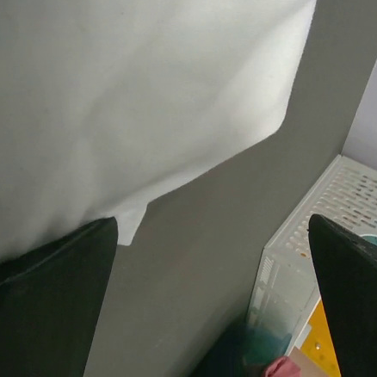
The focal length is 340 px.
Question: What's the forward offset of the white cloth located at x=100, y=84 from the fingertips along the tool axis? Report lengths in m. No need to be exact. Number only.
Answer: 0.01

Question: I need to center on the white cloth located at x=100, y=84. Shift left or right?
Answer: left

